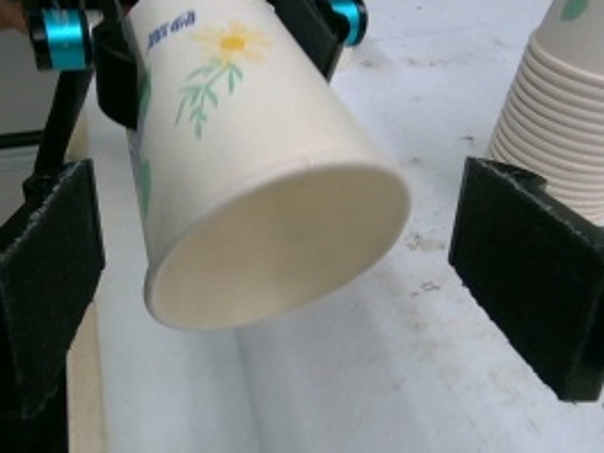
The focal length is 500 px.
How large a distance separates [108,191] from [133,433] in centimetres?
15.9

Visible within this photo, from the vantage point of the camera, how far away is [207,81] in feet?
0.37

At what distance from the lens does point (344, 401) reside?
21.2cm

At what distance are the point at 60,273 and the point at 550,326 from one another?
82 millimetres

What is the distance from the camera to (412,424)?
0.680 feet

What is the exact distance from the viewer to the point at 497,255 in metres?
0.10

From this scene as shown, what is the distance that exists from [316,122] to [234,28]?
0.04 m

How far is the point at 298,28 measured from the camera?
0.16 m

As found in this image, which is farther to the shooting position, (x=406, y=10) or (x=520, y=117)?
(x=406, y=10)

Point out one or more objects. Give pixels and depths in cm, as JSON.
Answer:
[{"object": "cup", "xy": [257, 172], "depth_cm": 9.6}]

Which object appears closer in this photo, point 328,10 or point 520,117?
point 328,10

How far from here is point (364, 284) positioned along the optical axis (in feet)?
0.85

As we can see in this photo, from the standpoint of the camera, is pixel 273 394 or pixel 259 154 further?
pixel 273 394

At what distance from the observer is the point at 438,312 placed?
0.818ft

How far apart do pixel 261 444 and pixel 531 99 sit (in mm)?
207

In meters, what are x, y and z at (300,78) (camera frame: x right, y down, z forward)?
(-0.001, -0.035, 0.117)

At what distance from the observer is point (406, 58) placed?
0.45 meters

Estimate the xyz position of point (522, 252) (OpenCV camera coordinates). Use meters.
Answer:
(0.038, 0.005, 0.093)
